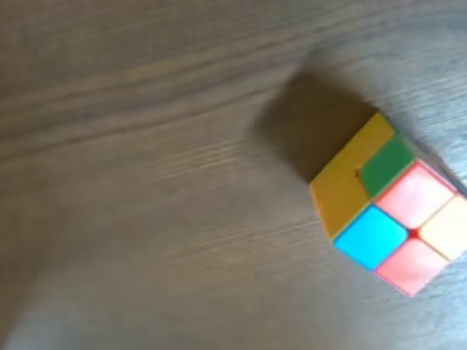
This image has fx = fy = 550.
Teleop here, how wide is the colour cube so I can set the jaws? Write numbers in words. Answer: seven centimetres
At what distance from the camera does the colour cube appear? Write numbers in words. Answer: twenty-two centimetres
